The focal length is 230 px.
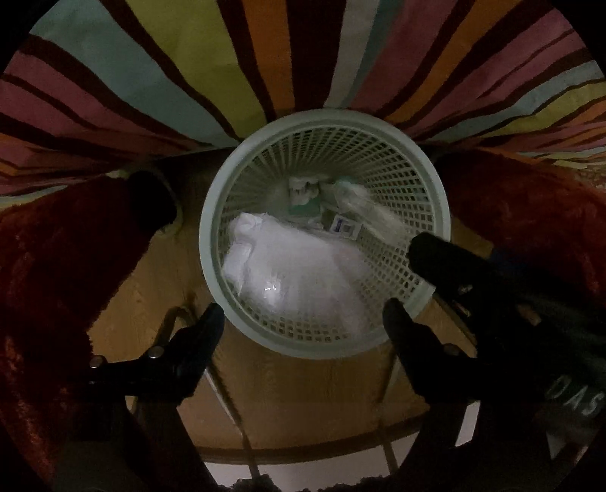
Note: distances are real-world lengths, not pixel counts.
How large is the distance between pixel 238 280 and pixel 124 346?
0.529 m

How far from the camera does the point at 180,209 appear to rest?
0.380 meters

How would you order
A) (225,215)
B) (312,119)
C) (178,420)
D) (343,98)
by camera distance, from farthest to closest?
(225,215), (312,119), (343,98), (178,420)

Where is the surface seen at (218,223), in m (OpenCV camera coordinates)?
(-0.074, -0.020, 0.195)

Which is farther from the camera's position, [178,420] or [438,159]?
[438,159]

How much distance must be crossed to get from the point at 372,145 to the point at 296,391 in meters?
0.602

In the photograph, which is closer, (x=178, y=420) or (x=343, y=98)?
(x=178, y=420)

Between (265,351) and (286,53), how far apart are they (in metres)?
0.537

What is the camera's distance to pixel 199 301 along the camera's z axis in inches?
17.40

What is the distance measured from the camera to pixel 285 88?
0.120 m

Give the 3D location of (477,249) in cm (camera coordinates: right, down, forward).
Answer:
(45.8, 1.0, 48.9)

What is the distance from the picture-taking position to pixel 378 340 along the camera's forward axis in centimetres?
23.9

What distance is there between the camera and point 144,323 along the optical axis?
438 mm

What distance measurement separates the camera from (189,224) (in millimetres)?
401

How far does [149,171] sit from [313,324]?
33.7cm

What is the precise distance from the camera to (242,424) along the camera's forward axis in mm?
565

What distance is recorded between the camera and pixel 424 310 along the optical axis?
520 millimetres
